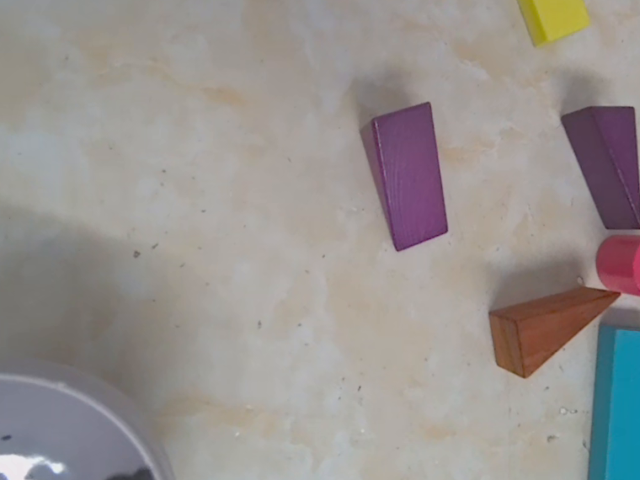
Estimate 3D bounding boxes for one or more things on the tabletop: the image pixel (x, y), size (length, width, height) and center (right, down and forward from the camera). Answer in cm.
- purple block: [402, 147], [5.8, 3.2, 2.2], [4.1, -2.9, 26.3] cm
- brown wooden block: [525, 335], [6.2, 2.4, 2.7], [11.1, 3.2, 27.5] cm

